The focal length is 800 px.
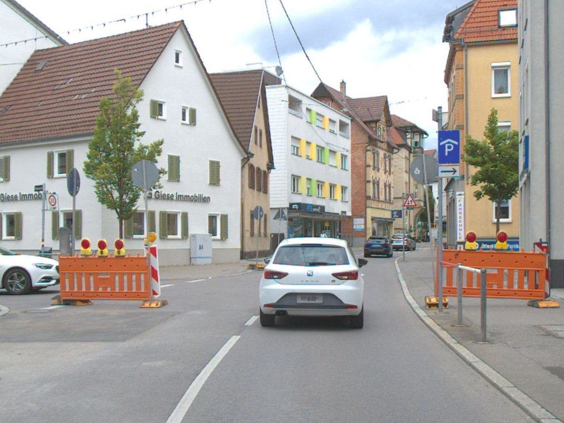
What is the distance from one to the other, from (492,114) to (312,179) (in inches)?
1435

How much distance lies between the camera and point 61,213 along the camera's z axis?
114 feet

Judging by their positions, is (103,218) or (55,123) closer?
(103,218)

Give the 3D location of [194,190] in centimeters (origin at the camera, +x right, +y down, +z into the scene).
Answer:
(-419, -92, 3815)

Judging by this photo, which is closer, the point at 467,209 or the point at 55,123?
the point at 55,123

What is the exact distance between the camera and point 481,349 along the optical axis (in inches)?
410

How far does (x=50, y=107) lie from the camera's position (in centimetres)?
3766

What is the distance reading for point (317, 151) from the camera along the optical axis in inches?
2849

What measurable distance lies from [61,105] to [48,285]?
719 inches

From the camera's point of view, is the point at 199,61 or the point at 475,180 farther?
the point at 199,61

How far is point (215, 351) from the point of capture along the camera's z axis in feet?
33.9

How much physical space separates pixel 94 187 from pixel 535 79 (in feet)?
63.4

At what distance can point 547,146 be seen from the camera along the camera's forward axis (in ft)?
69.2

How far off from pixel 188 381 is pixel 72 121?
2936cm

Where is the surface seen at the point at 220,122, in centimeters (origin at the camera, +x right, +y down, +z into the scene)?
(-308, -420, 3987)

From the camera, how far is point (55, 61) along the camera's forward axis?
41237mm

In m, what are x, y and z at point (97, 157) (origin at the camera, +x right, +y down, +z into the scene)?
(-7.15, -1.99, 30.95)

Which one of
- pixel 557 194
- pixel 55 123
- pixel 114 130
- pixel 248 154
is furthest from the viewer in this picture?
pixel 248 154

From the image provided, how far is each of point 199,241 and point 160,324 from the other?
24.0 metres

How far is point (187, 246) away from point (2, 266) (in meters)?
17.3

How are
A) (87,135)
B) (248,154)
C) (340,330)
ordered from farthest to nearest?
(248,154) → (87,135) → (340,330)

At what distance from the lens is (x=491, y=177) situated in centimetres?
3489

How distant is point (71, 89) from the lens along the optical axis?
38.1 m
